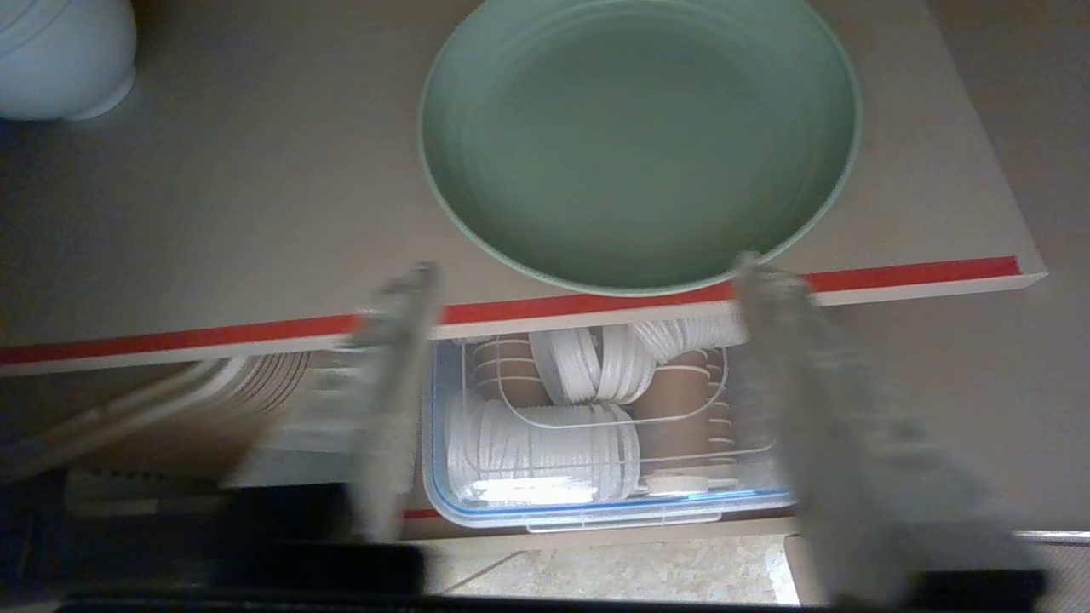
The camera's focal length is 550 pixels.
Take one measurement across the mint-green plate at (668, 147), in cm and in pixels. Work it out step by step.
Real span ≈ 19.8 cm
Opposite edges: (418, 147), (858, 147)
Apparent span = 858 - 418 = 440 px
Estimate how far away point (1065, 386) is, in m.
0.228
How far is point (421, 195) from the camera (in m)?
0.281
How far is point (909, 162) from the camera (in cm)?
25.9
